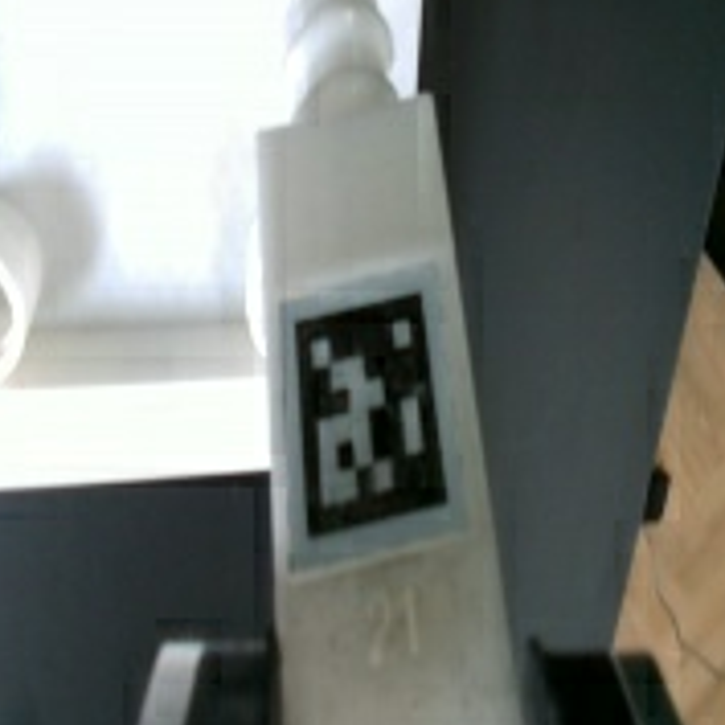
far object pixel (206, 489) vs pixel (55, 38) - Pixel (206, 489)
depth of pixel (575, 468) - 34.4 cm
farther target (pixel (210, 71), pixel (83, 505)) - Pixel (83, 505)
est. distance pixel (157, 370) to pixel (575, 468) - 21.5 cm
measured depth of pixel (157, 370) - 26.0 cm
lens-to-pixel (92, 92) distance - 24.8 cm
